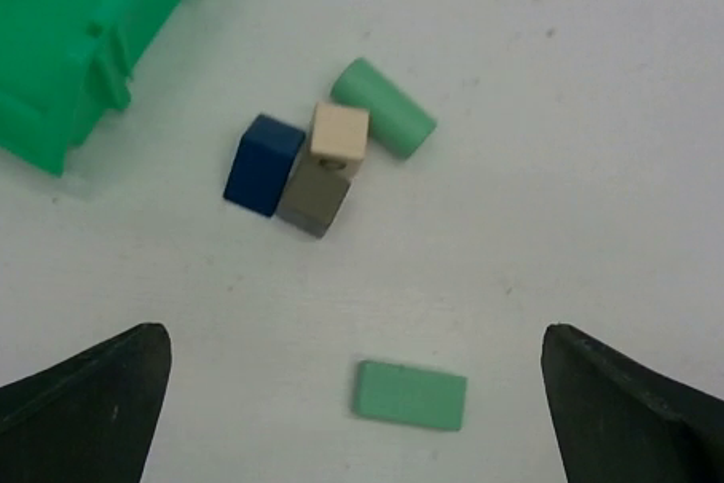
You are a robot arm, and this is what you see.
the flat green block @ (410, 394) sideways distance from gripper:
1 inch to the right.
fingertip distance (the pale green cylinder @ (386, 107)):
9 inches.
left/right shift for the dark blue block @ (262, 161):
2 inches to the left.
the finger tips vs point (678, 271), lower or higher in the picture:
Lower.
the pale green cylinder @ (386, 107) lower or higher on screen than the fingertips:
Higher.
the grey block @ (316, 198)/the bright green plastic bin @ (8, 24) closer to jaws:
The grey block.
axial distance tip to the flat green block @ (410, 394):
4 inches.
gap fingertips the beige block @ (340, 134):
8 inches.
